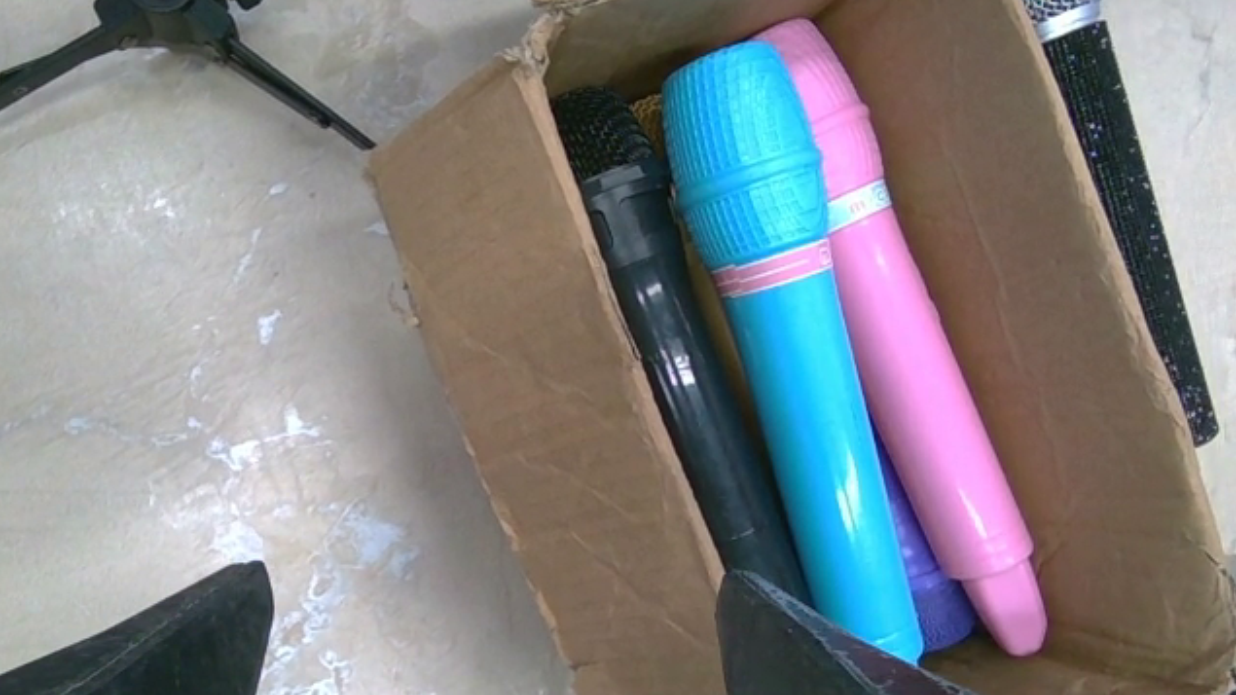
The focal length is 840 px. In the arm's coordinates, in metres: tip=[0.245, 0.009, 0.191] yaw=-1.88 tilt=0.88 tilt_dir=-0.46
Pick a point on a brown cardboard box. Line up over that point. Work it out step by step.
Brown cardboard box: at (927, 32)
Where the gripper would land: (428, 520)
Gap right in the image ~ 0.142 m
Gap up in the image ~ 0.154 m
Image right, in the arm's axes = (cos(yaw), sin(yaw)) = (cos(-1.88), sin(-1.88)) = (-0.304, -0.953)
Image up, in the arm's axes = (-sin(yaw), cos(yaw)) = (0.953, -0.304)
Move = gap right * image right + gap up * image up = 0.142 * (-0.304, -0.953) + 0.154 * (0.953, -0.304) = (0.104, -0.182) m
New position = tip + move = (0.245, 0.009) + (0.104, -0.182) = (0.349, -0.173) m
Length of the move = sqrt(0.104**2 + (-0.182)**2) = 0.210 m
Lined up before the move (within 0.02 m)? 0.210 >= 0.02, so no
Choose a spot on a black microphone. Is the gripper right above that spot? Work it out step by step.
Black microphone: at (618, 168)
Where the gripper would land: (428, 520)
Gap right in the image ~ 0.050 m
Gap up in the image ~ 0.112 m
Image right, in the arm's axes = (cos(yaw), sin(yaw)) = (cos(-1.88), sin(-1.88)) = (-0.304, -0.953)
Image up, in the arm's axes = (-sin(yaw), cos(yaw)) = (0.953, -0.304)
Move = gap right * image right + gap up * image up = 0.050 * (-0.304, -0.953) + 0.112 * (0.953, -0.304) = (0.092, -0.082) m
New position = tip + move = (0.245, 0.009) + (0.092, -0.082) = (0.337, -0.073) m
Length of the move = sqrt(0.092**2 + (-0.082)**2) = 0.123 m
Lined up (within 0.02 m)? 0.123 >= 0.02, so no
